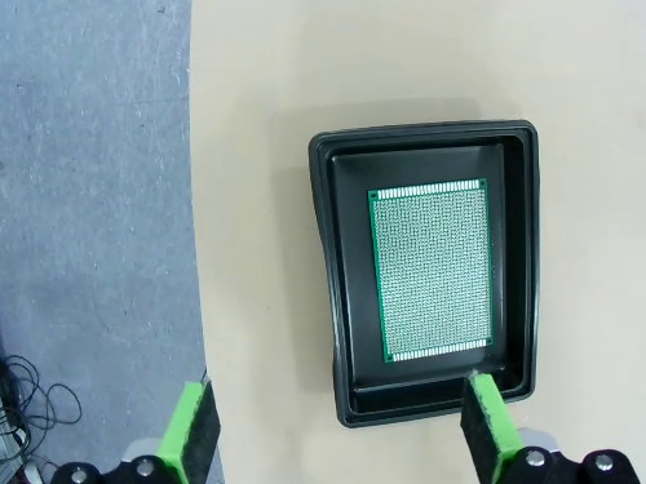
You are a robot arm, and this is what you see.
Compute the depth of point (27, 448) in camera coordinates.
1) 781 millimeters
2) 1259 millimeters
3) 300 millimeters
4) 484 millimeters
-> 2
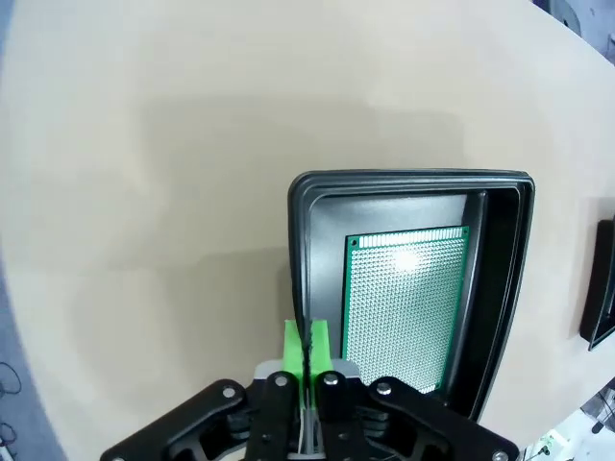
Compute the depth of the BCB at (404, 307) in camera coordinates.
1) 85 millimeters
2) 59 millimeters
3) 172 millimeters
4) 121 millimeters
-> 3
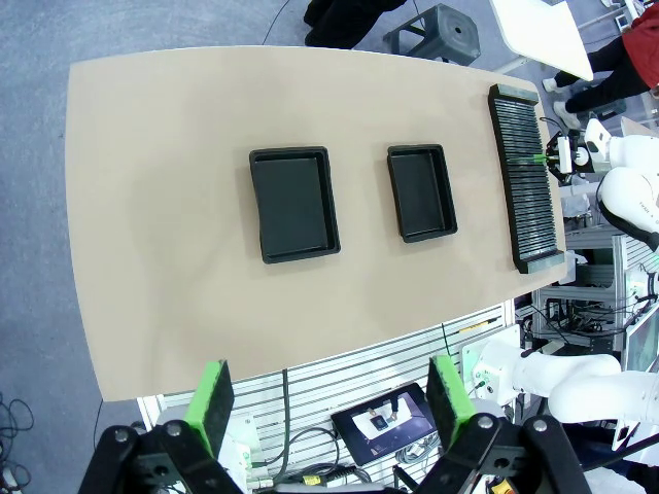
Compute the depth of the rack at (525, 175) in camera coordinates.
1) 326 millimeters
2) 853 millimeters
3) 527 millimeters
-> 2
